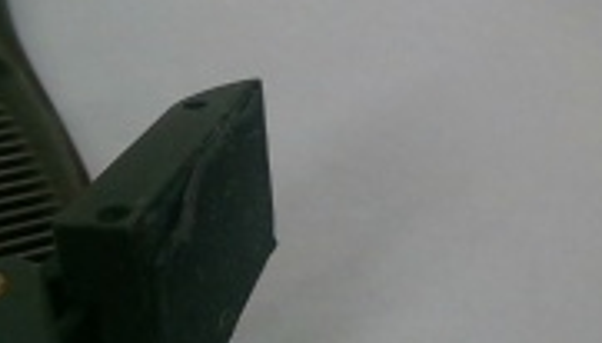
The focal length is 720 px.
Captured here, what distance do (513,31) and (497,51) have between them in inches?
0.44

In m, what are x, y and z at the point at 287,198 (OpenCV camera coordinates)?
(-0.002, 0.006, 0.163)

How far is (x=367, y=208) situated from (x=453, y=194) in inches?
0.89

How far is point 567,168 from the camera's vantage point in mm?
184

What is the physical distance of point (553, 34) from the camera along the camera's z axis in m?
0.20

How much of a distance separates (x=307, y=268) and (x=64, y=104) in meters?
0.06

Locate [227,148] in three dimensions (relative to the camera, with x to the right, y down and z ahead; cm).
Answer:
(-0.8, -0.3, 8.9)

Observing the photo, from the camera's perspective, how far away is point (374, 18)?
7.50 inches

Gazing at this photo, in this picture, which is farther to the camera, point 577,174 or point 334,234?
point 577,174

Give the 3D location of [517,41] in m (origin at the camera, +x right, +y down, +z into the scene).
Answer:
(0.062, -0.037, 0.200)

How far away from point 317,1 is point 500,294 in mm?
88

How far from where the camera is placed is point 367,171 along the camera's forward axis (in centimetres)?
17.0

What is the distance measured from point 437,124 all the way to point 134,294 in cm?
12.1

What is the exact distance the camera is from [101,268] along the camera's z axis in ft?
0.24

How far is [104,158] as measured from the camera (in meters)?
0.16

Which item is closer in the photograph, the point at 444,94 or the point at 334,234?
the point at 334,234

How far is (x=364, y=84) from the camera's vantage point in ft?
0.59

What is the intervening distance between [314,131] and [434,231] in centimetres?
3.6

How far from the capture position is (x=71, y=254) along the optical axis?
7.3cm

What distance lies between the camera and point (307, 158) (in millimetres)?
168
